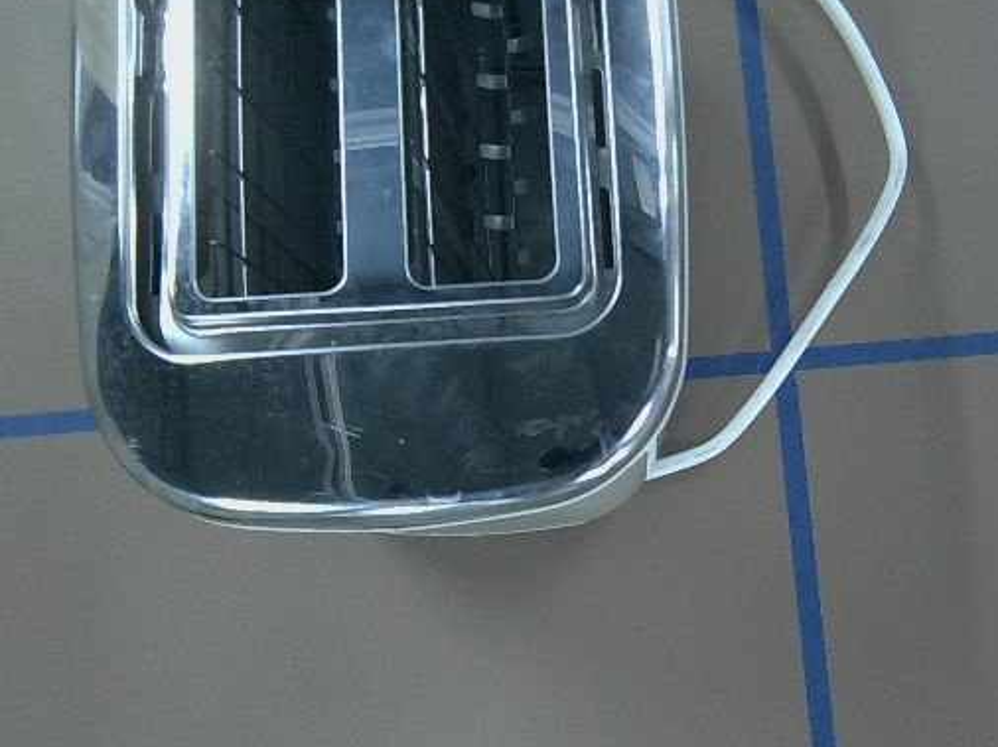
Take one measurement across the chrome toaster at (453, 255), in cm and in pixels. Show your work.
Real size: about 15.1 cm
Edges: (75, 255), (685, 255)
Size in pixels = 685 - 75 = 610 px
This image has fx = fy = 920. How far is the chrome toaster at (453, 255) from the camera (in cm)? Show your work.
Depth = focal length * real size / size in pixels = 920 * 15.1 / 610 = 22.8 cm
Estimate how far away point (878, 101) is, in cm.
40.0
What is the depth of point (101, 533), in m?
0.40
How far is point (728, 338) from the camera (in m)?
0.41
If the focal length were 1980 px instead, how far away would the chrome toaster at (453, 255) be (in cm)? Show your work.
Depth = focal length * real size / size in pixels = 1980 * 15.1 / 610 = 49.0 cm
